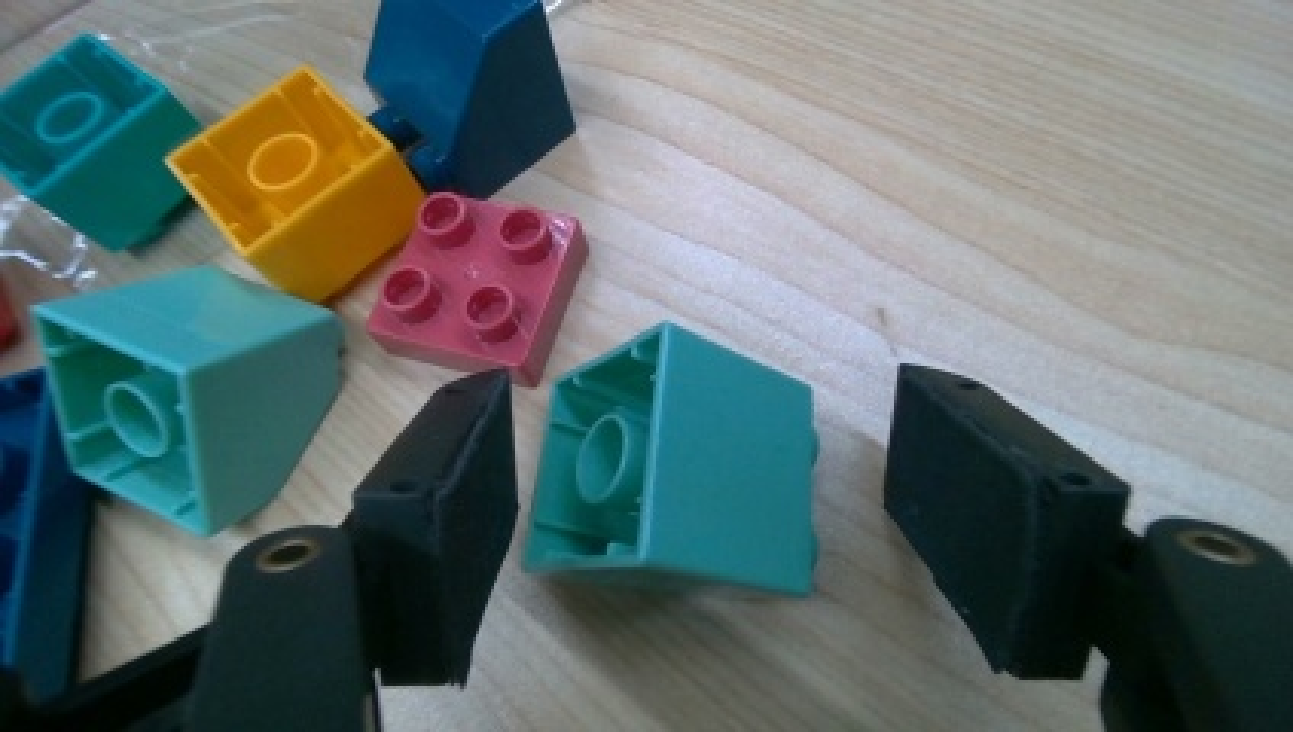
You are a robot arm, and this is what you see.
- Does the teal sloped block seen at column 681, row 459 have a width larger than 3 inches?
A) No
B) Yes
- A
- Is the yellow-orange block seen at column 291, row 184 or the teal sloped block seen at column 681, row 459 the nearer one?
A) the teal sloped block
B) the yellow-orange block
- A
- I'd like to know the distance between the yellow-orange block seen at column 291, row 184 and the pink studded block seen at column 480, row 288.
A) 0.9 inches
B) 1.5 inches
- B
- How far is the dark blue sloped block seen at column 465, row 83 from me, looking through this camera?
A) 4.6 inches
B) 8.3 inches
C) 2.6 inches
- A
